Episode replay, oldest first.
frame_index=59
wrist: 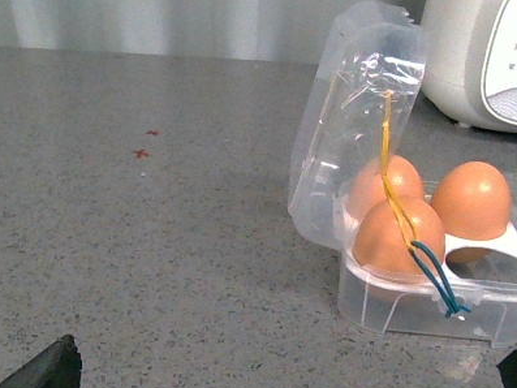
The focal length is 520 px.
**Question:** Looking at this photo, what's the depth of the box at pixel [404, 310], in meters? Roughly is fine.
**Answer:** About 0.24 metres

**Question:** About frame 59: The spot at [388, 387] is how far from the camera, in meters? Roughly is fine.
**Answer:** About 0.22 metres

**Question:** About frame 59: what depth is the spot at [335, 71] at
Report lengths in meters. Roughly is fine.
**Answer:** About 0.21 metres

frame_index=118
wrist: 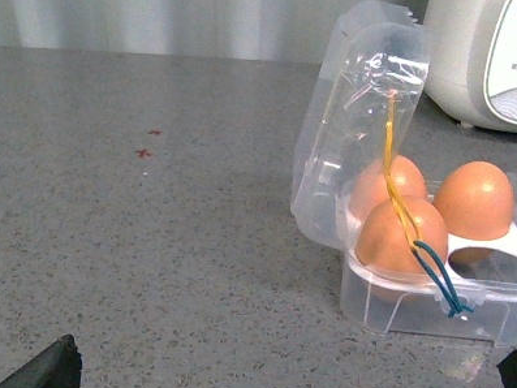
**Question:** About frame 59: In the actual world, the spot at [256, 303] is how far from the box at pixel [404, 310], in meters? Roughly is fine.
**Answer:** About 0.07 metres

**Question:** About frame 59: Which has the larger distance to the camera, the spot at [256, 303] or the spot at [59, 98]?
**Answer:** The spot at [59, 98]

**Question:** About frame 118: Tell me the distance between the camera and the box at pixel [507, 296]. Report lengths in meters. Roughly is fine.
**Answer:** About 0.23 metres

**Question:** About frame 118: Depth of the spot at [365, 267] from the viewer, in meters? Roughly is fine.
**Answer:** About 0.24 metres

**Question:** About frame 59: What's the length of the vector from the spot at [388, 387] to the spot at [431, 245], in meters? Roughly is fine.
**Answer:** About 0.07 metres

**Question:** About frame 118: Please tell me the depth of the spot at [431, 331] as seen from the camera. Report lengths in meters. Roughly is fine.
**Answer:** About 0.25 metres

